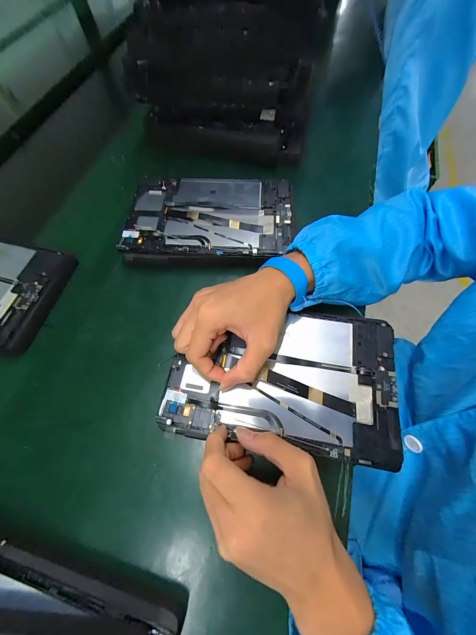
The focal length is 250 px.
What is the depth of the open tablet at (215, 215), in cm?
37.1
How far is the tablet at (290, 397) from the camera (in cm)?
27.4
